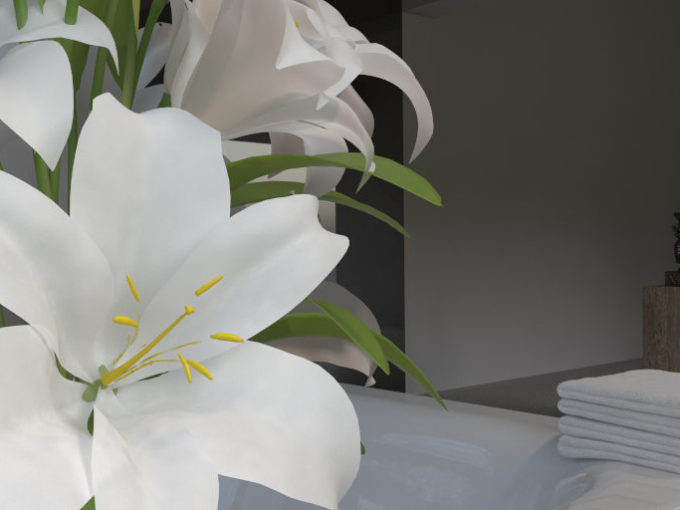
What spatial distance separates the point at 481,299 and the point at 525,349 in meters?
0.59

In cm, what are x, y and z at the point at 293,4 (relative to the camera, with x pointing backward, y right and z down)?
(-45, -2, -13)

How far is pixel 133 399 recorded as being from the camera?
395 mm

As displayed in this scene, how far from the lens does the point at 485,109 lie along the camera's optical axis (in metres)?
5.82

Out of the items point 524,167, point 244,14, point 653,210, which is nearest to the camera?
point 244,14

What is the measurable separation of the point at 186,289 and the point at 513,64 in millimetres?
5909

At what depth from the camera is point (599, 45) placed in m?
6.69

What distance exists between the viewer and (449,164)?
5589 mm

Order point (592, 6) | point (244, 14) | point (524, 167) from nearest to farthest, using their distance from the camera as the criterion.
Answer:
point (244, 14) → point (524, 167) → point (592, 6)

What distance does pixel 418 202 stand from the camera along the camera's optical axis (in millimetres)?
5403

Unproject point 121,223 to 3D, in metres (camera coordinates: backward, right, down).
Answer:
(-0.38, -0.09, -0.01)

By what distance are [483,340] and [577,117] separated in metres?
1.90

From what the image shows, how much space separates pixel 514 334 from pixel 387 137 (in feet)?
5.63

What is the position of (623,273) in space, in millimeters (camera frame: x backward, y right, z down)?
(-6907, 2226, 145)

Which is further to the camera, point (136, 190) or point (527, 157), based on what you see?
point (527, 157)

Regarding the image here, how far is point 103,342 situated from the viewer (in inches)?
15.7

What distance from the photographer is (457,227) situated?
5.64m

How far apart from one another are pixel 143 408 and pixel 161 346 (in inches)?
1.1

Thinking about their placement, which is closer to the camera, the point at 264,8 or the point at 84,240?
the point at 84,240

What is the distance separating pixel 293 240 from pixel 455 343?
5.32 m

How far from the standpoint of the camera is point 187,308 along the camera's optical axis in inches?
12.7

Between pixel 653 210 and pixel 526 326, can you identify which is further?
pixel 653 210

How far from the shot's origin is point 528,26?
611 centimetres
